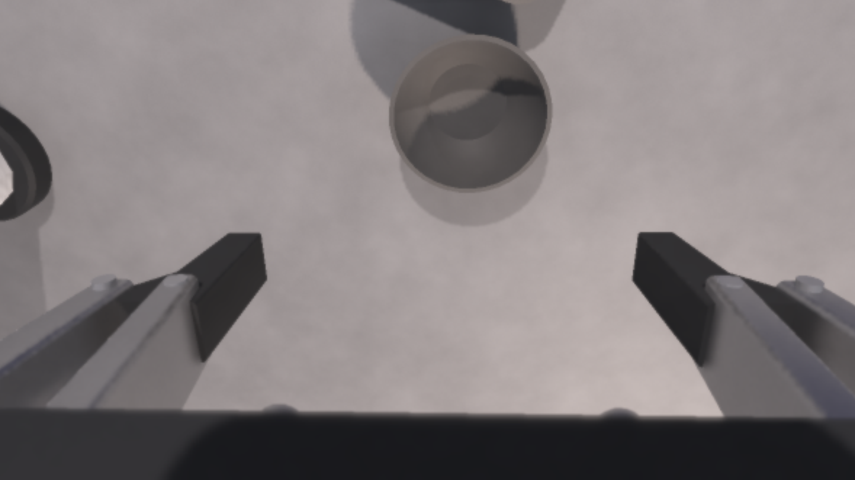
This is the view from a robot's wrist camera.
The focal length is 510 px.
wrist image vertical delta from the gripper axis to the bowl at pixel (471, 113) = Up by 8 mm.
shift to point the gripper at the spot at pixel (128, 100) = Left by 218 mm, then up by 15 mm.
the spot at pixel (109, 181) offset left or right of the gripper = Left by 251 mm.
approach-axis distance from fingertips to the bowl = 219 mm.
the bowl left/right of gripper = Right.
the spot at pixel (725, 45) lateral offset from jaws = Right by 174 mm.
